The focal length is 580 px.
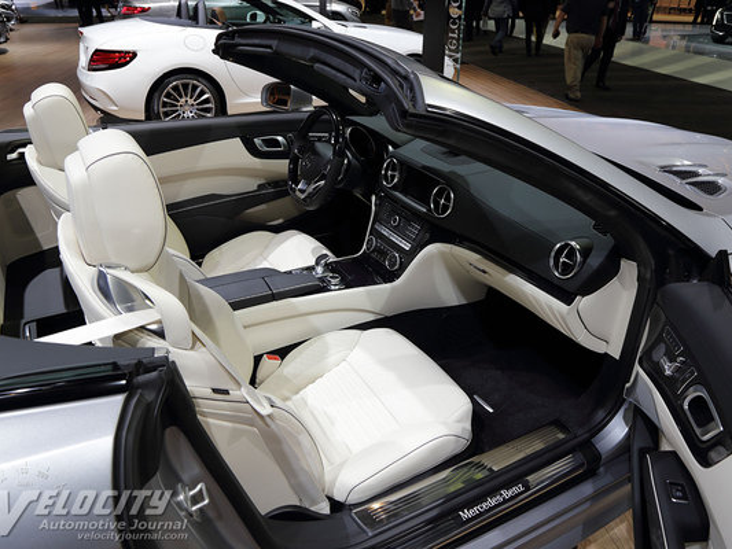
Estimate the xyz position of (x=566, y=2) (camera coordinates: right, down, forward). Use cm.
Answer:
(214, -291, 612)

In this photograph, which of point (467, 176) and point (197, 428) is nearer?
point (197, 428)

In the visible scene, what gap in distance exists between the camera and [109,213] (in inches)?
42.9

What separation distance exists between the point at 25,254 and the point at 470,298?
177 centimetres

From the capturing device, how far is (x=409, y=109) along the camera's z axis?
1.17 meters

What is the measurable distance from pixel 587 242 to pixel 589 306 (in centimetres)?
18

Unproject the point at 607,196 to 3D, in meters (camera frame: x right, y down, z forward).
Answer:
(0.53, -0.17, 1.25)

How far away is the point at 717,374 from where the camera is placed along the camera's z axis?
40.5 inches

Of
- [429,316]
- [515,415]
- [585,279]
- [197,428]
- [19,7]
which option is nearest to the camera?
[197,428]

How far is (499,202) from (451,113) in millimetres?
750

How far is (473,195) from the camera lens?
1.93m

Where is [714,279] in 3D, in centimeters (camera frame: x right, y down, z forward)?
(71, 1, 115)

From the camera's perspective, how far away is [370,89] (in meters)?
1.30

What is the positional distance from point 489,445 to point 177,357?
1.16 meters

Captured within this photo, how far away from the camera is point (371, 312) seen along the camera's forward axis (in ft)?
7.38

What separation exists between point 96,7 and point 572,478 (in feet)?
42.3

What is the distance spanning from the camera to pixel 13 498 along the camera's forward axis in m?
0.71

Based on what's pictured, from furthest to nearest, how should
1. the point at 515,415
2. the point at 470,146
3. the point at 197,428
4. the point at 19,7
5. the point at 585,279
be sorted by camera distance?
1. the point at 19,7
2. the point at 515,415
3. the point at 585,279
4. the point at 470,146
5. the point at 197,428

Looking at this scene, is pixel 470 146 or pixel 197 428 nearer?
pixel 197 428

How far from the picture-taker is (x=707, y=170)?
5.71 feet

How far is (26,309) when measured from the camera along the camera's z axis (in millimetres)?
2054

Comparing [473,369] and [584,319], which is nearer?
[584,319]

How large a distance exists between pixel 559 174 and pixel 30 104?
1.68 meters
